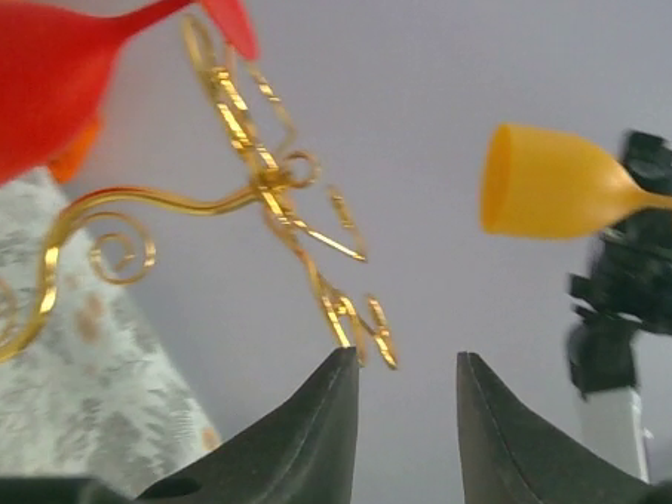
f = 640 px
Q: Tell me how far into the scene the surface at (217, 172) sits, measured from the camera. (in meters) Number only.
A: 0.875
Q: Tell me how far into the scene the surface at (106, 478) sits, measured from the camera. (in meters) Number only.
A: 0.642
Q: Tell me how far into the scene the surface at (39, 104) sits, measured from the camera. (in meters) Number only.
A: 0.314
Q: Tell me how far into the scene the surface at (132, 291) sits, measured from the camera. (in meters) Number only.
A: 0.877
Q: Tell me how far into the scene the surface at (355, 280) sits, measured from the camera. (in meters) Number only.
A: 0.910
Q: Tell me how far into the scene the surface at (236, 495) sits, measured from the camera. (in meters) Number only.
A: 0.068
